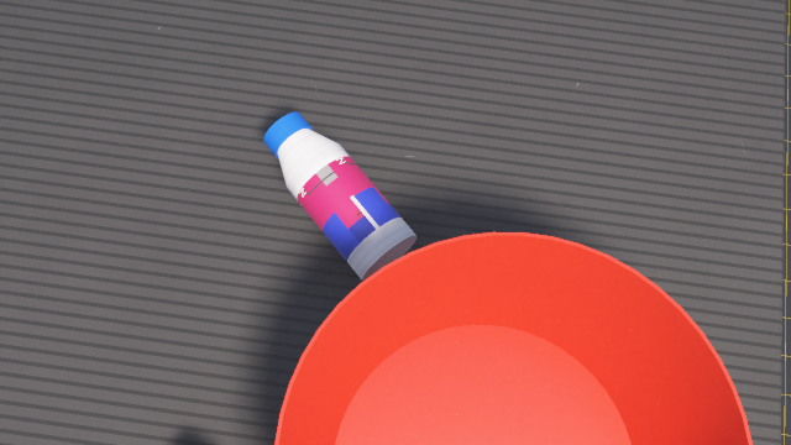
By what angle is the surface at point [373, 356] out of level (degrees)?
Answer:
72
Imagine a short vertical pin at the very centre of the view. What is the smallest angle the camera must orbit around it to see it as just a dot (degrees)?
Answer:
18
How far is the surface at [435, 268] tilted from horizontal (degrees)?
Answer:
86
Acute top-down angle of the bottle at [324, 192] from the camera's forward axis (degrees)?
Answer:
43
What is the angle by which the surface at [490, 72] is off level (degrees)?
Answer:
0
